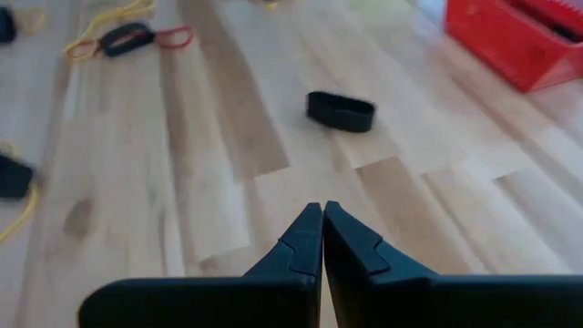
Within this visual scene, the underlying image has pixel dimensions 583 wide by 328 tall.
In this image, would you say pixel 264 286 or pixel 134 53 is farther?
pixel 134 53

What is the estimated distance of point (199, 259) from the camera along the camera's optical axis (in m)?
0.186

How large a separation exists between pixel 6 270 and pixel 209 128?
0.159 m

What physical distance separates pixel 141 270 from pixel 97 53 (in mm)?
262

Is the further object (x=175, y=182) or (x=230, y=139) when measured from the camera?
(x=230, y=139)

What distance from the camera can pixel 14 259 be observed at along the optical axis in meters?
0.188

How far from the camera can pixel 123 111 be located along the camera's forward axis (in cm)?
26.5

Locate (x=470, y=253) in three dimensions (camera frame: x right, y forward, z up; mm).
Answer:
(109, 185, -56)

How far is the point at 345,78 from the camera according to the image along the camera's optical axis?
0.940 ft

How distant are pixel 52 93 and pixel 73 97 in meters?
0.024

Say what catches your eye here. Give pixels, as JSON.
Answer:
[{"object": "black rubber band", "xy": [340, 111]}]

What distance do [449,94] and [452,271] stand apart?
6.54 inches

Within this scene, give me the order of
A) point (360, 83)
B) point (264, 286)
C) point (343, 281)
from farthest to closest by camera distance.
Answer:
point (360, 83) > point (343, 281) > point (264, 286)

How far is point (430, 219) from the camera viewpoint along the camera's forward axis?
0.653ft

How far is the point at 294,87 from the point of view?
11.01 inches

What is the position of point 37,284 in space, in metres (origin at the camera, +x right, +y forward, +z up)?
(-0.158, 0.178, -0.073)

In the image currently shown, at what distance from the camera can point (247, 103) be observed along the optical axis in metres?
0.269

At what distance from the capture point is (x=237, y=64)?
0.995 ft
